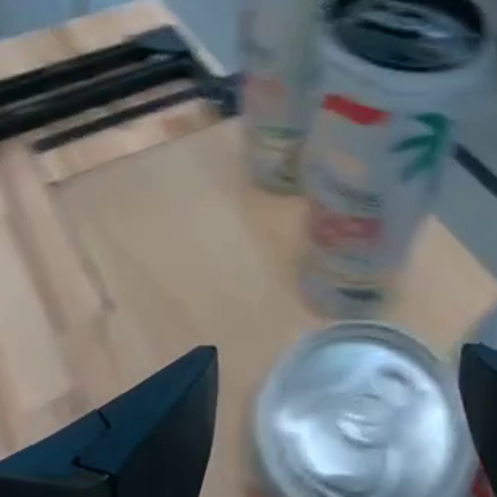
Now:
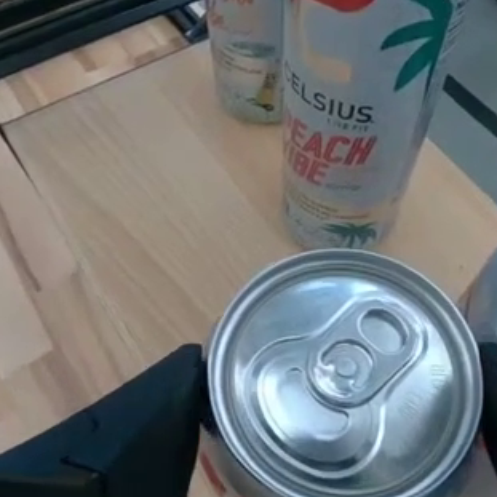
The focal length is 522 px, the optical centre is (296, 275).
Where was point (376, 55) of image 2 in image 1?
[385, 157]
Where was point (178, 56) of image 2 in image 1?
[213, 130]
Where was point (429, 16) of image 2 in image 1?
[430, 132]
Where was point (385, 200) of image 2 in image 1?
[390, 269]
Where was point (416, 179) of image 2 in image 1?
[418, 249]
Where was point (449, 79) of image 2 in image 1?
[456, 145]
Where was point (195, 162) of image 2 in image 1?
[223, 225]
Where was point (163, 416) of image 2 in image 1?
on the gripper
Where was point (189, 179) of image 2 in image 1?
[216, 240]
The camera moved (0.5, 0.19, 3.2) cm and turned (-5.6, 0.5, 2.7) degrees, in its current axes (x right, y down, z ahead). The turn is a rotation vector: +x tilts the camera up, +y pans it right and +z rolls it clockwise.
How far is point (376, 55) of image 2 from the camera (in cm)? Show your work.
Same point in image 1: (385, 157)
Lens distortion: small
With the camera's turn undone = (385, 157) rotated by (5.6, -0.5, -2.7) degrees = (376, 98)
Parallax in y = 98 - 55 = 43 px
Pixels from centre = 98 - 275 = -177 px
Depth = (focal length × move down - pixels from centre × move ahead) / parallax = (522 × 0.19 - (-177) × 3.2) / 43 = (99.18 - (-566.4)) / 43 = 665.58 / 43 = 15.5 cm
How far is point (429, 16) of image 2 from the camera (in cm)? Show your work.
Same point in image 1: (430, 132)
Lens distortion: small
With the camera's turn undone = (430, 132) rotated by (5.6, -0.5, -2.7) degrees = (421, 70)
Parallax in y = 70 - 16 = 54 px
Pixels from centre = 70 - 275 = -205 px
Depth = (focal length × move down - pixels from centre × move ahead) / parallax = (522 × 0.19 - (-205) × 3.2) / 54 = (99.18 - (-656)) / 54 = 755.18 / 54 = 14.0 cm
